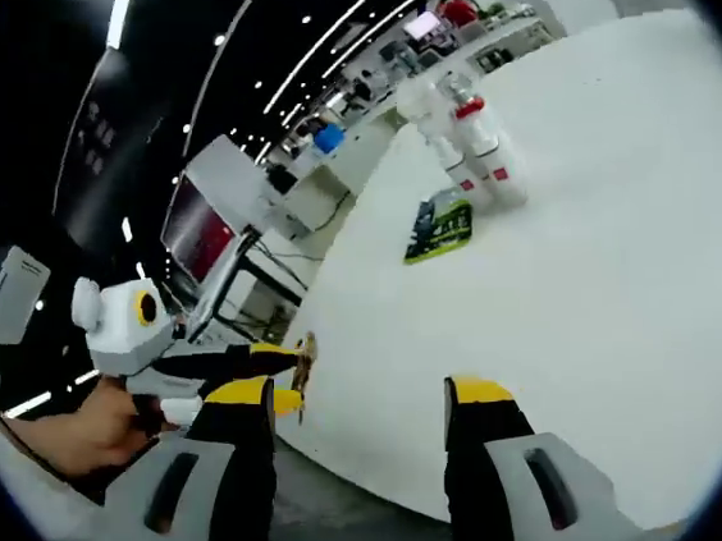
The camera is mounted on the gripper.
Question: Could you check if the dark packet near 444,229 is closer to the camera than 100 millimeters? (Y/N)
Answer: N

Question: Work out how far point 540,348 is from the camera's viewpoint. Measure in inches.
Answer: Roughly 6.7 inches from the viewpoint.

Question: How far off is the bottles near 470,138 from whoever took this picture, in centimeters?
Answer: Around 24.5 centimeters.

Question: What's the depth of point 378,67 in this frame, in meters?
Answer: That's 4.578 meters.

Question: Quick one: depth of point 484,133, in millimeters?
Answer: Maybe 235 millimeters.

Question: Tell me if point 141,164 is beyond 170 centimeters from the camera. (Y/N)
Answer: Y

